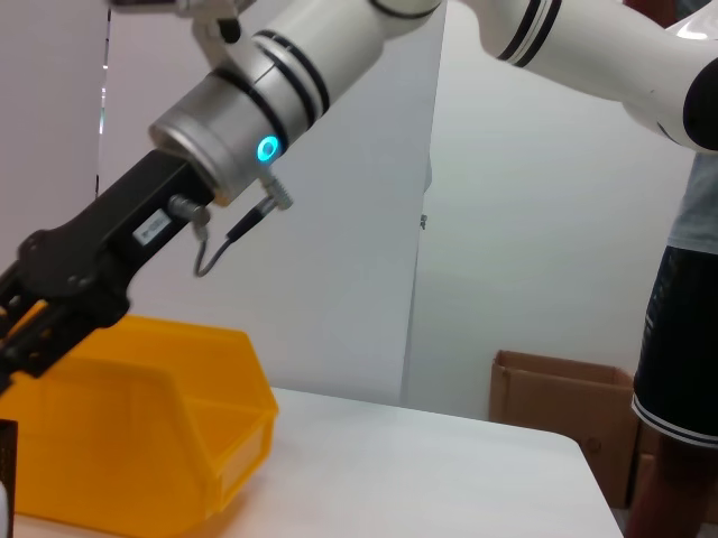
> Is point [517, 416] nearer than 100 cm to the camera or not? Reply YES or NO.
NO
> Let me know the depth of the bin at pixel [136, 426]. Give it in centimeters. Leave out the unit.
43.5
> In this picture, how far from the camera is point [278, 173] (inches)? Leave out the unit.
33.0
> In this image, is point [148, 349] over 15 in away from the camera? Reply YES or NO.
YES
